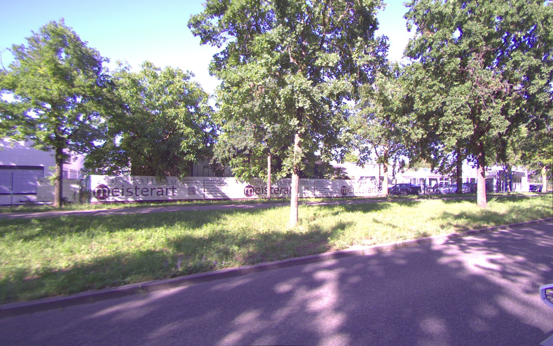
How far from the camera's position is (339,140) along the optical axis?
971 cm

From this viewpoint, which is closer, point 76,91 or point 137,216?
point 137,216

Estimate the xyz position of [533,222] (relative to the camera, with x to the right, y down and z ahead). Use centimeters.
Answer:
(949, 168, 1054)

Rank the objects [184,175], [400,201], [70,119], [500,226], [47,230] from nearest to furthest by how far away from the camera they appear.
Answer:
[47,230] → [500,226] → [70,119] → [400,201] → [184,175]

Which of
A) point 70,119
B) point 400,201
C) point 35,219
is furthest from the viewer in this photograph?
point 400,201

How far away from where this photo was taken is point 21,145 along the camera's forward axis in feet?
64.6

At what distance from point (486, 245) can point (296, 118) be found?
6018 millimetres

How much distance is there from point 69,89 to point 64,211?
17.5ft

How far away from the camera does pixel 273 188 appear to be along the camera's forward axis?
23.6 m

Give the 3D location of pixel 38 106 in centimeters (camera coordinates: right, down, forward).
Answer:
(-1106, -303, 1306)

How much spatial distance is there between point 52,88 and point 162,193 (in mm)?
8691

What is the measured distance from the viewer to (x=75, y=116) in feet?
45.5

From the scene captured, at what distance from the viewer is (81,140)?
1576cm

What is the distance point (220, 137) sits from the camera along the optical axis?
22.2 metres

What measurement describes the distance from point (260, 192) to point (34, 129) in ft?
47.1

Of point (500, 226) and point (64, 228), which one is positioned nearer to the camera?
point (64, 228)

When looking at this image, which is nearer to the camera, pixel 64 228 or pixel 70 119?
pixel 64 228

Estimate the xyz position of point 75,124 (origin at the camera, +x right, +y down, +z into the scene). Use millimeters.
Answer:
(-9654, -2297, 13438)

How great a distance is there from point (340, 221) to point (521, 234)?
513 cm

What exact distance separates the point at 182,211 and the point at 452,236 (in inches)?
357

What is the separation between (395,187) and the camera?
35.3m

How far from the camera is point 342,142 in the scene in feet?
30.4

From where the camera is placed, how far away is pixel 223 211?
1142cm
